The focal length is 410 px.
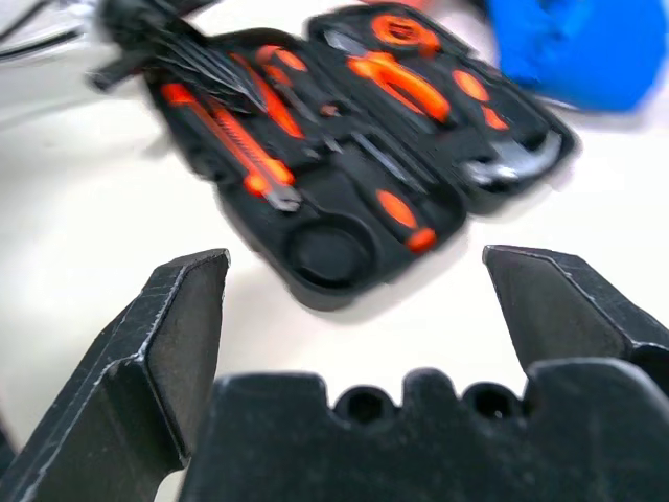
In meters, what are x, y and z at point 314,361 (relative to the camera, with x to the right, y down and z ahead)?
(-0.008, 0.058, 0.220)

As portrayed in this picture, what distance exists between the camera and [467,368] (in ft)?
0.750

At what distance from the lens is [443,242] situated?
266 mm

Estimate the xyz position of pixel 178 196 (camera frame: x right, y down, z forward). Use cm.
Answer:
(-9.9, -3.7, 27.1)

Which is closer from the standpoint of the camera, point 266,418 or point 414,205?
point 266,418

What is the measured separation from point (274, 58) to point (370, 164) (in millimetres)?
133

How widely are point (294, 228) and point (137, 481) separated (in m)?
0.197

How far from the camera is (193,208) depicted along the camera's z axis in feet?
0.878

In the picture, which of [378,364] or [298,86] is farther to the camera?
[298,86]

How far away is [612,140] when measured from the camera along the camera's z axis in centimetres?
36.3

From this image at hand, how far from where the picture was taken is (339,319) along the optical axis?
0.236 meters

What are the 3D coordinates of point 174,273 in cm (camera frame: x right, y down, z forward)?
(-2.9, 0.4, 7.7)

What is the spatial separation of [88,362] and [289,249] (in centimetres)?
18.7

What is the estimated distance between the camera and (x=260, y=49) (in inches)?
13.50

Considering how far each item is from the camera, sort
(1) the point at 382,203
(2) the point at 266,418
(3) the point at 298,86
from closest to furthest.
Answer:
(2) the point at 266,418, (1) the point at 382,203, (3) the point at 298,86

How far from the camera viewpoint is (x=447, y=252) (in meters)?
0.272

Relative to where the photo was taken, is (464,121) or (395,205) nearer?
(395,205)

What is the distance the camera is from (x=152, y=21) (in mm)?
269

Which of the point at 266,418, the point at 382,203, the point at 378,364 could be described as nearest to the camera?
the point at 266,418

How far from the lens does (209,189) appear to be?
0.279 m

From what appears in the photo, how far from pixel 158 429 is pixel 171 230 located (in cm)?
20.7

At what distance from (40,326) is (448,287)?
227mm

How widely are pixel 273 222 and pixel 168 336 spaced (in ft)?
0.618
